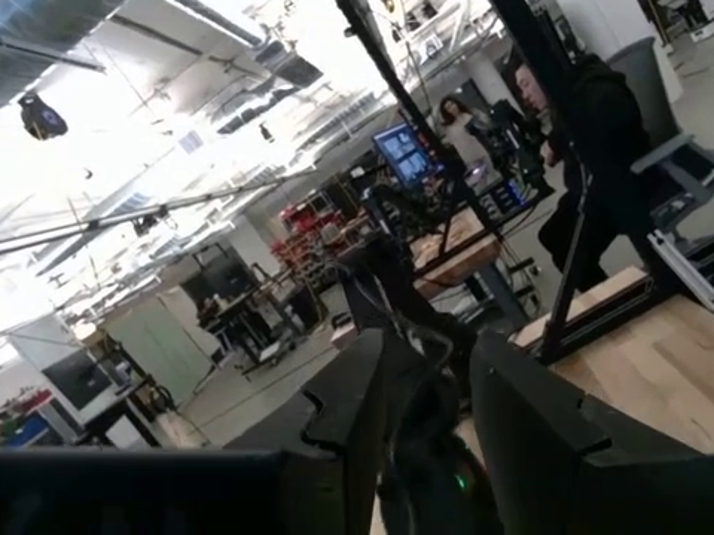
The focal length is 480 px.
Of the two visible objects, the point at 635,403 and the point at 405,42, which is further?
the point at 405,42

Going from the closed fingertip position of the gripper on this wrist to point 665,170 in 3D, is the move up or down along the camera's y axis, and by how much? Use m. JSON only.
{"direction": "up", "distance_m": 0.432}

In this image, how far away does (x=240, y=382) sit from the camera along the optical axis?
5489 mm

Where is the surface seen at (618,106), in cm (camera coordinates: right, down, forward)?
(103.9, -64.2, 183.9)

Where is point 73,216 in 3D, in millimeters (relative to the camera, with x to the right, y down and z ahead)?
(-2606, -473, 4622)

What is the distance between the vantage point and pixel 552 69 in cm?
67.3

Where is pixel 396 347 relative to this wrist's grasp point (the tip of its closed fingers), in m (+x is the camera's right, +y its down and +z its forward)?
(0.021, 0.057, 0.355)

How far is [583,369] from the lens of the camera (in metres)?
0.737

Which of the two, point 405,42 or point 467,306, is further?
point 405,42

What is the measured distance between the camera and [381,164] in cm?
333.9

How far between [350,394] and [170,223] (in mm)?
5569

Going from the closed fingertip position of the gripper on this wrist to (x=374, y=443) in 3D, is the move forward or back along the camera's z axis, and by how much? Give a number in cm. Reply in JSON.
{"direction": "back", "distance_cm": 2.8}

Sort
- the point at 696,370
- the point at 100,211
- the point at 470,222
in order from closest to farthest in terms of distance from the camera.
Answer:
the point at 696,370 → the point at 470,222 → the point at 100,211

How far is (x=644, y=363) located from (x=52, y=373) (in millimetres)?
4665

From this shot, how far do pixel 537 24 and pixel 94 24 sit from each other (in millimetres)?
2524

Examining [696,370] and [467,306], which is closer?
[696,370]

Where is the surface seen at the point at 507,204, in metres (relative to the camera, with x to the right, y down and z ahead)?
(0.749, -0.313, 2.340)

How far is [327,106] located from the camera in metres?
5.438

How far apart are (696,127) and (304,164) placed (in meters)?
3.784

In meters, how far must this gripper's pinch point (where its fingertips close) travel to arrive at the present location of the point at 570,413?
0.045

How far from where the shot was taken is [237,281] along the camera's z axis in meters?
5.460

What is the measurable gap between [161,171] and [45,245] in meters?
1.281

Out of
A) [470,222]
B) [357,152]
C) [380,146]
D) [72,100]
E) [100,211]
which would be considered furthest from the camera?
[357,152]

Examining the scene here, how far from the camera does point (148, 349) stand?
501.8 centimetres

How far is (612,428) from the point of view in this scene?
6.1 cm

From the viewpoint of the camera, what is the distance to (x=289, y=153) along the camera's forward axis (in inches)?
215.30

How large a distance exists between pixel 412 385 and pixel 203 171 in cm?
529.0
